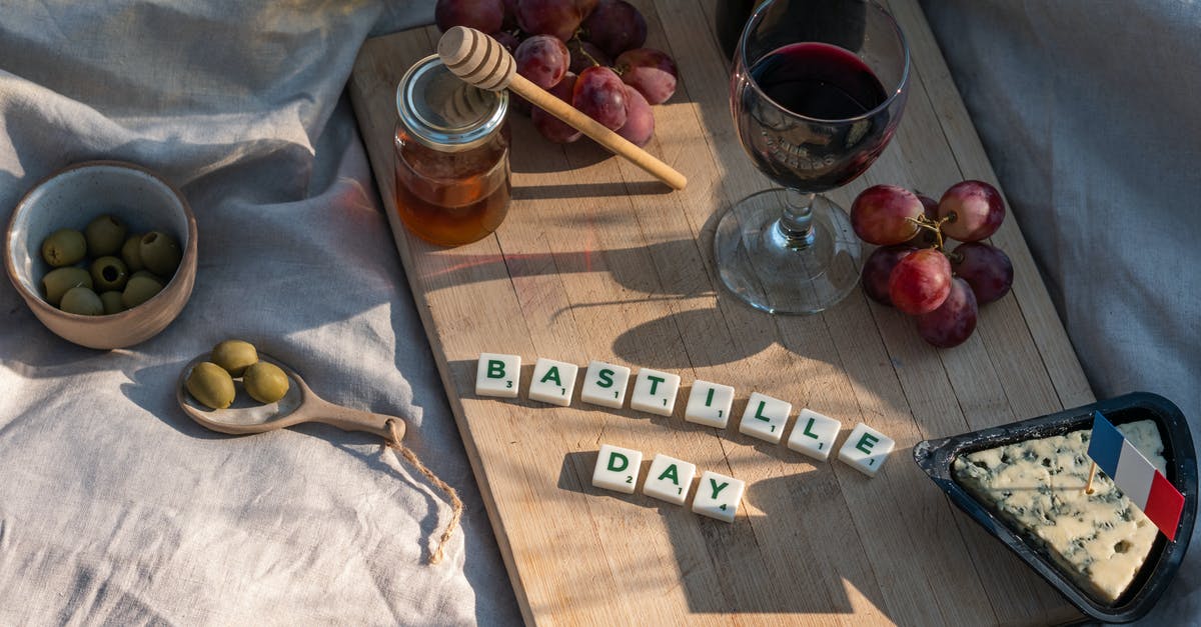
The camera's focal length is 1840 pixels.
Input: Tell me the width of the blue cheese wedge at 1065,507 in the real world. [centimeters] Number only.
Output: 6.6
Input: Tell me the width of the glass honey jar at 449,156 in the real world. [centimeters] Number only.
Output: 5.1
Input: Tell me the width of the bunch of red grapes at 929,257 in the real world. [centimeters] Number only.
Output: 7.5
